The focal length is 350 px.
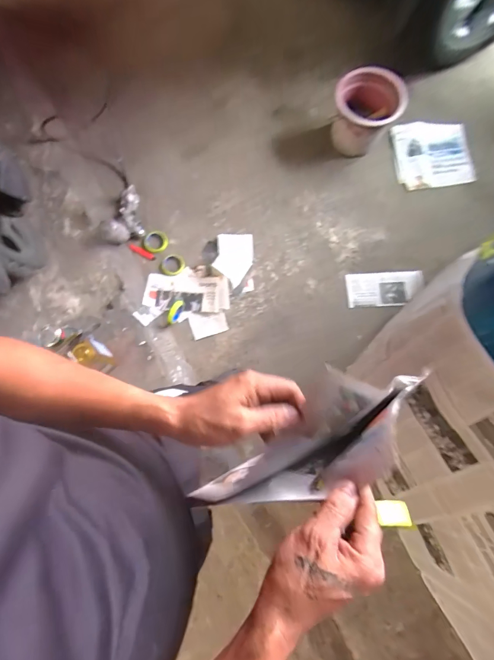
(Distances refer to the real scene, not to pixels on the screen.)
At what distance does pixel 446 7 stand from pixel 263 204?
3.640 ft

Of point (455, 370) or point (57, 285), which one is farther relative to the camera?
point (57, 285)

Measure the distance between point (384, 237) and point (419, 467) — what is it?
108.4cm

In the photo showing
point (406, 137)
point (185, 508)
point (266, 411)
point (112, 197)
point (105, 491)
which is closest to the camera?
point (105, 491)

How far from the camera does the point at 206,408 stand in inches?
12.93

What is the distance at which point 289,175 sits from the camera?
1586 mm

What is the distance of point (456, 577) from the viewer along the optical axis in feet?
2.434

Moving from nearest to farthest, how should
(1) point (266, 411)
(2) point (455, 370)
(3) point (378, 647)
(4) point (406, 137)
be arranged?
(1) point (266, 411)
(2) point (455, 370)
(3) point (378, 647)
(4) point (406, 137)

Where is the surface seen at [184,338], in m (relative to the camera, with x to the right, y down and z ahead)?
(-0.250, 0.033, 1.371)

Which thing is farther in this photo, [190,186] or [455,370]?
[190,186]

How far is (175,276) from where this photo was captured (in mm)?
1431

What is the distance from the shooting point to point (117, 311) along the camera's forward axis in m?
1.334

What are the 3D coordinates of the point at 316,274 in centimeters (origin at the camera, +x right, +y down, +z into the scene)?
(28.7, -23.0, 146.9)

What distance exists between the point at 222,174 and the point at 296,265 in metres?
0.532

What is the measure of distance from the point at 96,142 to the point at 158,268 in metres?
0.620

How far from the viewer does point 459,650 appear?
115.2 centimetres

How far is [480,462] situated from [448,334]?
8.77 inches

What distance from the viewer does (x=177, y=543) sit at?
1.176 ft

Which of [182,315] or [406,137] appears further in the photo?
[406,137]

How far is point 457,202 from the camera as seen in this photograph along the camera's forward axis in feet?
5.133

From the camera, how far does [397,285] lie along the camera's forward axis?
1.472 meters

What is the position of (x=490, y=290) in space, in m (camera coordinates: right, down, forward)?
(0.439, -0.071, 0.649)

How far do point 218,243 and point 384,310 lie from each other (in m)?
0.730
